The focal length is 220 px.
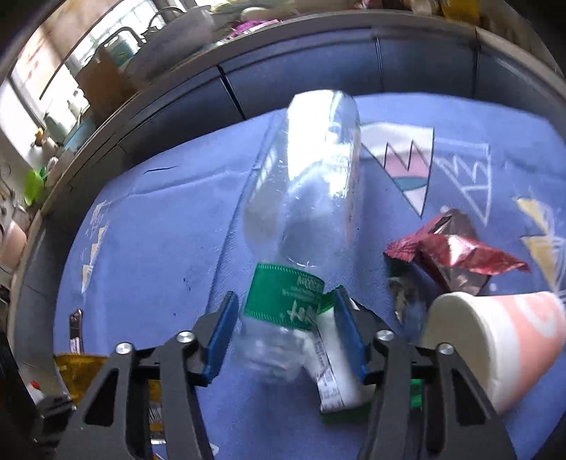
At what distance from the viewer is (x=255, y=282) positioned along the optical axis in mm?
103

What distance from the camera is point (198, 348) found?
2.87 inches

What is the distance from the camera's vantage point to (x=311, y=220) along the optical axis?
10.0 cm

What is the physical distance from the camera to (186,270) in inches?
7.31

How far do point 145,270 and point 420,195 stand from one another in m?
0.277

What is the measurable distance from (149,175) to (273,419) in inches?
15.57

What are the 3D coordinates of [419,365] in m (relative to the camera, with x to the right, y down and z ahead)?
(0.050, 0.046, 0.060)

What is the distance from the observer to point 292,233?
10.1 cm

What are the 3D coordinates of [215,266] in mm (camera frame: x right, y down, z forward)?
(-59, 21, 177)

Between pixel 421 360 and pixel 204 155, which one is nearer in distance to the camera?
pixel 421 360

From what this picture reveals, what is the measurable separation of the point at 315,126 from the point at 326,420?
186mm

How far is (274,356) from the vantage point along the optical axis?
92 mm

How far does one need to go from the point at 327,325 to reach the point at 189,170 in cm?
27.1

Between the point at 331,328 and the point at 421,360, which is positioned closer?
the point at 421,360

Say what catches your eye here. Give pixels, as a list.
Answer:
- clear plastic bottle (311,197)
- paper cup (495,339)
- crumpled red foil wrapper (456,255)

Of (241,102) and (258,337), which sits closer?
(258,337)

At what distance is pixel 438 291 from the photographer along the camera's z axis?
11.1cm

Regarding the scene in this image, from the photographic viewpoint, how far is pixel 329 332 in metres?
0.103
